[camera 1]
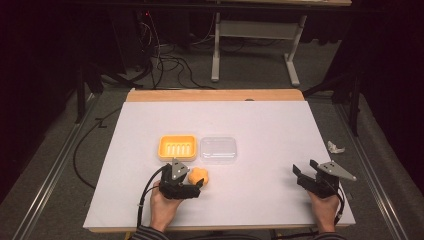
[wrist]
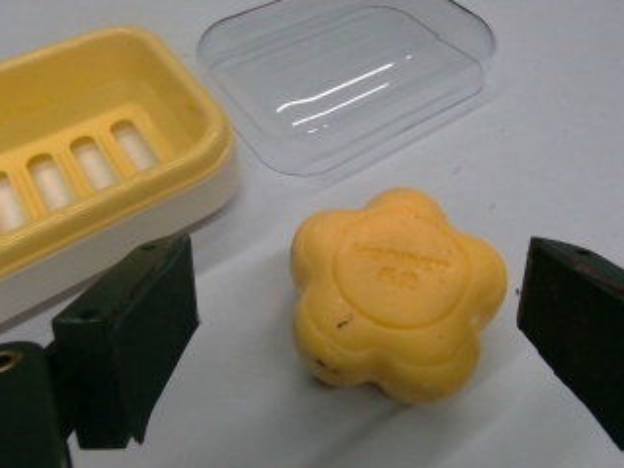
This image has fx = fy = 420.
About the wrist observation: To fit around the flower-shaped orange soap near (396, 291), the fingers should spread 5.8 cm.
